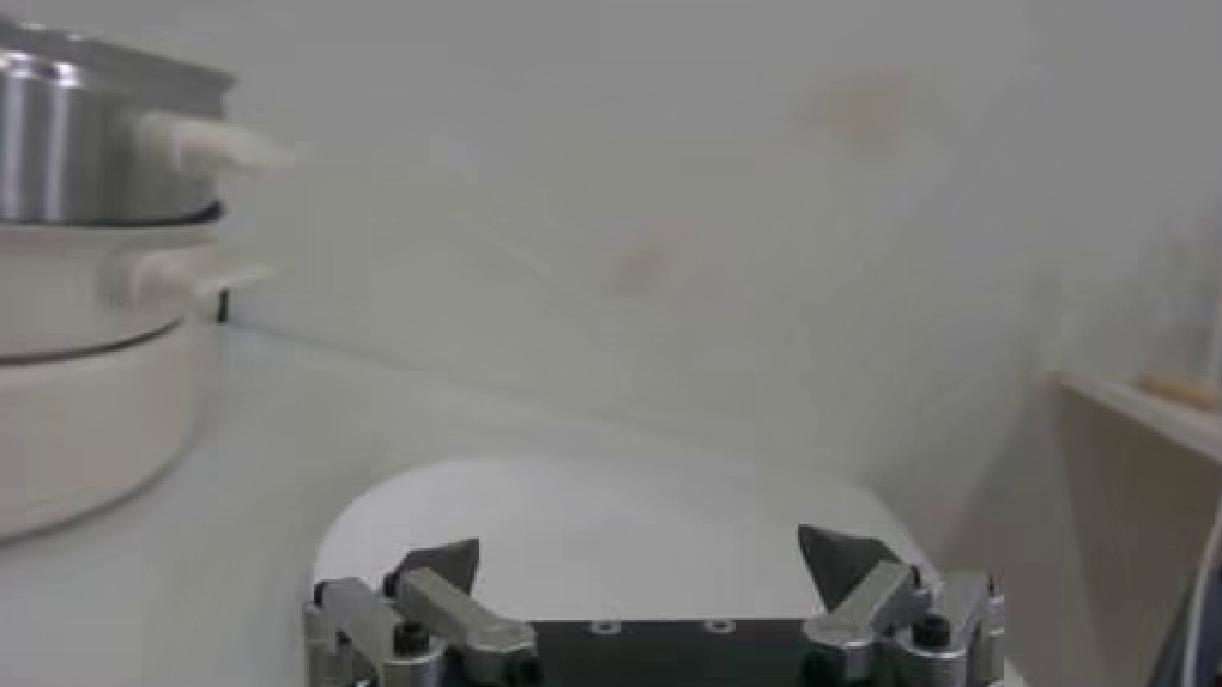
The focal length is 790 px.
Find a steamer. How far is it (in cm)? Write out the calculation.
Pixel: (3, 295)
Opposite edges: (55, 29), (55, 525)
Apparent size = 525 − 29 = 496 px
Real size ≈ 21.4 cm
Depth = focal length × real size / apparent size = 790 × 21.4 / 496 = 34.1 cm
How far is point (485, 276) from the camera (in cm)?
70.4
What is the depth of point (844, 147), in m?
0.683
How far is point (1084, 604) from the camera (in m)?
0.797
